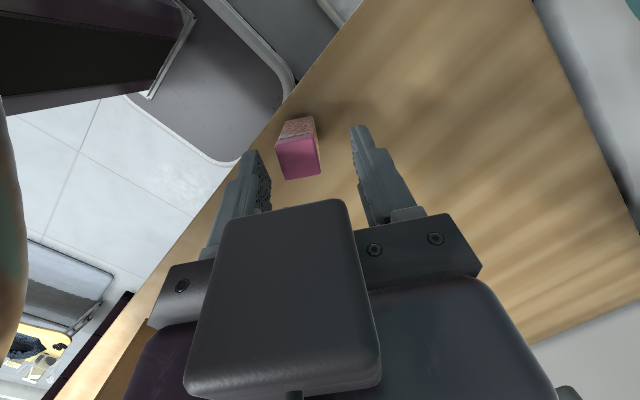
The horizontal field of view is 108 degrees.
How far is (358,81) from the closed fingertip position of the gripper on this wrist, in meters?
0.09

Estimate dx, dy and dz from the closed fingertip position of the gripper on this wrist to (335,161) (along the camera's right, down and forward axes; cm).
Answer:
(2.3, -0.8, 7.2)

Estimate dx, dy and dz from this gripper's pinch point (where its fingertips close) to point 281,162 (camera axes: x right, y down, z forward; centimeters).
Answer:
(-1.7, 0.5, -0.3)

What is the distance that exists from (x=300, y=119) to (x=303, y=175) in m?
0.07

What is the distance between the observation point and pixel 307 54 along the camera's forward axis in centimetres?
84.3

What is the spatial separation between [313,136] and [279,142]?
0.02 metres

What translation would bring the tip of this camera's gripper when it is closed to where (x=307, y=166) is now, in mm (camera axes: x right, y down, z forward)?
(0, 7, -1)

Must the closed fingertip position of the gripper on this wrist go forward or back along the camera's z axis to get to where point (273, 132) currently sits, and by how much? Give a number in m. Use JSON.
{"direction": "forward", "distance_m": 0.056}

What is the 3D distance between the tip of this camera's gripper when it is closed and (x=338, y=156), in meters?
0.07

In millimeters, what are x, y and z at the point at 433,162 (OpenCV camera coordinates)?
(113, -37, 232)

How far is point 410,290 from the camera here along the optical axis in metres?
0.06

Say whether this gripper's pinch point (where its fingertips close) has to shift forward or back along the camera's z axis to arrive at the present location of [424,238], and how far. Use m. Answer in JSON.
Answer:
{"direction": "back", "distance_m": 0.087}

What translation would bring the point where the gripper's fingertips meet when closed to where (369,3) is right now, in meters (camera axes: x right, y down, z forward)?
(0.044, -0.111, 0.011)

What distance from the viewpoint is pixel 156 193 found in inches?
43.74

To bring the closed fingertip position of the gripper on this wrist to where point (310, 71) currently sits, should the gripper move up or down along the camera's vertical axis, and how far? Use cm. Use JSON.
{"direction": "up", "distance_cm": 7.4}

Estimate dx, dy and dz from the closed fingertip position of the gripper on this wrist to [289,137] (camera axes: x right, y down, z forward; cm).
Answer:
(-1.2, -1.3, 0.2)

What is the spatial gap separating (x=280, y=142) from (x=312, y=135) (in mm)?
21

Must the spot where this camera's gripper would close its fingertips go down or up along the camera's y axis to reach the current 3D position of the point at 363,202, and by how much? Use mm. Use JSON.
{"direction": "down", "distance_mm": 31}

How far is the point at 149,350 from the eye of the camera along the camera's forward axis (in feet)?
0.20

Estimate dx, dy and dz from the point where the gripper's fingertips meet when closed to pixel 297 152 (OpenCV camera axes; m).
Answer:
(-0.006, -0.001, -0.006)
